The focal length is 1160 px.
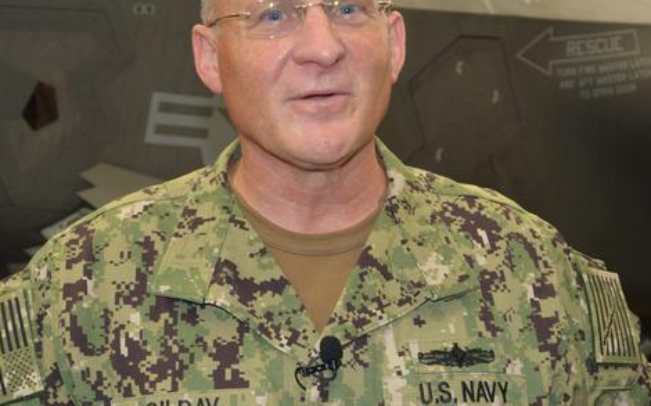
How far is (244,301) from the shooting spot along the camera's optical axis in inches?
67.4

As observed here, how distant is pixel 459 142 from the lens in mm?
3944

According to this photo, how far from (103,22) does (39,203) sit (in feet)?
1.77

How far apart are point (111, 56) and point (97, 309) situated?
1730 mm

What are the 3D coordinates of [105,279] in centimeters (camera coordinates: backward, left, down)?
(-174, 32, 11)

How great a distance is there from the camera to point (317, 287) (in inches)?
70.5

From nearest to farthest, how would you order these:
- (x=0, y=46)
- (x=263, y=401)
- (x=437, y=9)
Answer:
1. (x=263, y=401)
2. (x=0, y=46)
3. (x=437, y=9)

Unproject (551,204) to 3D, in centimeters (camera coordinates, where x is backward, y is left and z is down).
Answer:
(-430, -84, 1)

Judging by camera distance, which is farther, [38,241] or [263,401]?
[38,241]

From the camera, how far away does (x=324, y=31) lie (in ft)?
5.48

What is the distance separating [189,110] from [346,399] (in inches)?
74.1

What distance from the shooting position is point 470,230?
1.88 m

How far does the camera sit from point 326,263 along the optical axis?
182cm

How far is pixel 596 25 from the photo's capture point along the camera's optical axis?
4.40 metres

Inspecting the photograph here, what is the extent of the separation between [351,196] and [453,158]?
2148 mm

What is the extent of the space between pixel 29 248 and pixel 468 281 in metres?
2.00

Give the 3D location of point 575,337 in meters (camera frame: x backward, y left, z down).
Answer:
(-1.83, -0.40, 0.21)

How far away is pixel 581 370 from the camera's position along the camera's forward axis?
1831 mm

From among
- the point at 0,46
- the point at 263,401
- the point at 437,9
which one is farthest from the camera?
the point at 437,9

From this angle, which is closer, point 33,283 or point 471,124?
point 33,283

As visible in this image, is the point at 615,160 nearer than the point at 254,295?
No

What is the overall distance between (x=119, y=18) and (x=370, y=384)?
76.3 inches

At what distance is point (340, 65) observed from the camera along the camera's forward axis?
1.69 m
